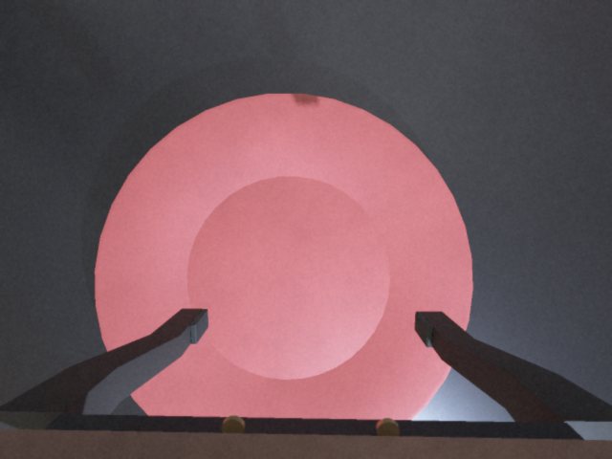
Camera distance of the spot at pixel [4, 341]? 0.221 meters
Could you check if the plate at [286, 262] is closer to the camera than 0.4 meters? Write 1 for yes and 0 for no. 1
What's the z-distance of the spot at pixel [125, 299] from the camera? 0.212 meters
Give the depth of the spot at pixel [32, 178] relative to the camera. 0.224 meters
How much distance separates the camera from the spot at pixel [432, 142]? 0.244 meters
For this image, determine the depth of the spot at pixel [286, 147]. 0.226 meters
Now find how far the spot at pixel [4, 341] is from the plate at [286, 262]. 0.204 meters
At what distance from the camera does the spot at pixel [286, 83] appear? 0.237 meters
